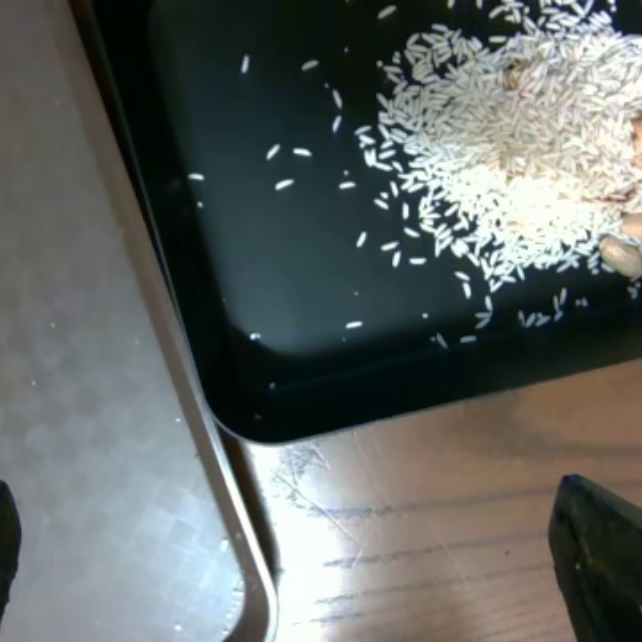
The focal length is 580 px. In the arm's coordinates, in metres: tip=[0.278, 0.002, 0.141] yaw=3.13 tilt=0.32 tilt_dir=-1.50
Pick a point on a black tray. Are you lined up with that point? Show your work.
Black tray: pixel (271, 277)
Spot straight below the gripper: (284, 361)
Offset right in the image ≈ -0.005 m
Offset up in the image ≈ 0.036 m
Image right, in the arm's axes = (cos(yaw), sin(yaw)) = (cos(3.13), sin(3.13)) = (-1.000, 0.012)
Image up, in the arm's axes = (-sin(yaw), cos(yaw)) = (-0.012, -1.000)
Move = offset right × image right + offset up × image up = -0.005 × (-1.000, 0.012) + 0.036 × (-0.012, -1.000) = (0.005, -0.036) m
New position = tip + move = (0.278, 0.002) + (0.005, -0.036) = (0.283, -0.034) m
Distance to move = √(0.005² + (-0.036)²) = 0.036 m
Lined up (within 0.02 m)? 0.036 ≥ 0.02, so no
